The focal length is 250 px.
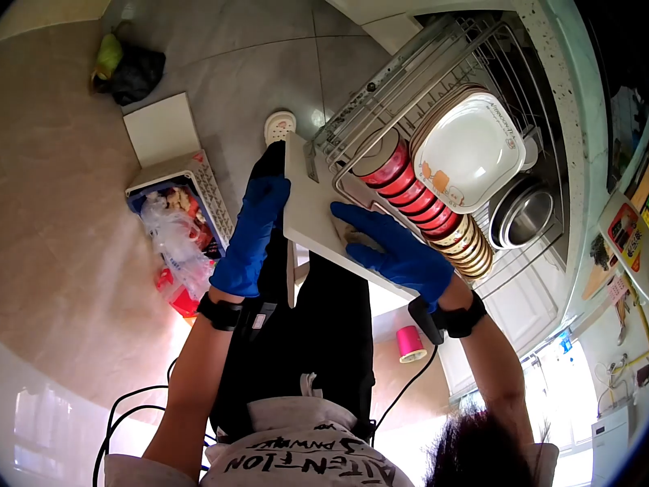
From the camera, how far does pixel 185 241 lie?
0.835 metres

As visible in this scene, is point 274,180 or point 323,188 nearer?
point 274,180

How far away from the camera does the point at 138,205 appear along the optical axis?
725 mm

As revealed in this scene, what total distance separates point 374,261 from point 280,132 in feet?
2.205

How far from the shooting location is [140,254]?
762 mm

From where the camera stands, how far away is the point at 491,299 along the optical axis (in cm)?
130.9

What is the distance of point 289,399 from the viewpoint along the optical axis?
303 mm

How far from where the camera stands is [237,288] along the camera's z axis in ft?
0.862

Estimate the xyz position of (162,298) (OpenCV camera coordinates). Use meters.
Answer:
(-0.670, 0.231, 0.865)

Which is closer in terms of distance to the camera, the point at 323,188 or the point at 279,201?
the point at 279,201

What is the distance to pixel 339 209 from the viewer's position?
31.2cm

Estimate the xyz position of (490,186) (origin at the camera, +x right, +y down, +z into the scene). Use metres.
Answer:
(0.297, -0.100, 0.364)

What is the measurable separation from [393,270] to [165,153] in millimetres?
925

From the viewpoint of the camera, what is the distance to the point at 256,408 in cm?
28.9

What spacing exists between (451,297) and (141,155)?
3.715ft

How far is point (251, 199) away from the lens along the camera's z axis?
28.2 cm

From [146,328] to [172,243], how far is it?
346 mm

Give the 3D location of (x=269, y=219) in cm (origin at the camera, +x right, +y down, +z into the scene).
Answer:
(-5.9, -2.6, 26.5)

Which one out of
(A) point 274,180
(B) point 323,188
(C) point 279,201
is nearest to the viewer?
(C) point 279,201

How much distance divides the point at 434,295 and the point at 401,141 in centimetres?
25.3

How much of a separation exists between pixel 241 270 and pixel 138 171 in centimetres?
86.6

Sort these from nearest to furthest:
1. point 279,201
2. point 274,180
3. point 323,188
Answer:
point 279,201
point 274,180
point 323,188
